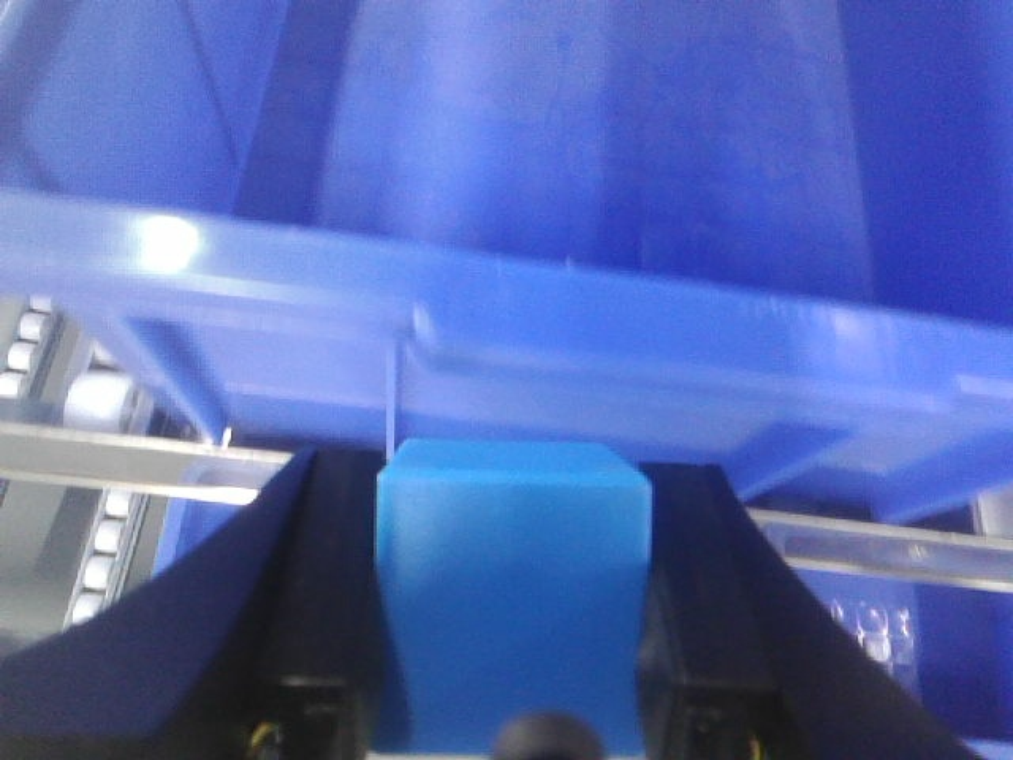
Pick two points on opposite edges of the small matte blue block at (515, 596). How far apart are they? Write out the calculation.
Physical size ≈ 3.1 cm
Opposite edges: (383, 596), (643, 596)
Apparent size = 643 − 383 = 260 px
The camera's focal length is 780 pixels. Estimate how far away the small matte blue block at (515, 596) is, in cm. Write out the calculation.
Distance from the camera = focal length × physical size ÷ apparent size = 780 × 3.1 ÷ 260 = 9.3 cm
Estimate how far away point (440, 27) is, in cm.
42.1
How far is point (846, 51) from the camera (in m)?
0.45
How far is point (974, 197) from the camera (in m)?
0.32
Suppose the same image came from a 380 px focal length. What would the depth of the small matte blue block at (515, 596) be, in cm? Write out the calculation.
Distance from the camera = focal length × physical size ÷ apparent size = 380 × 3.1 ÷ 260 = 4.5 cm
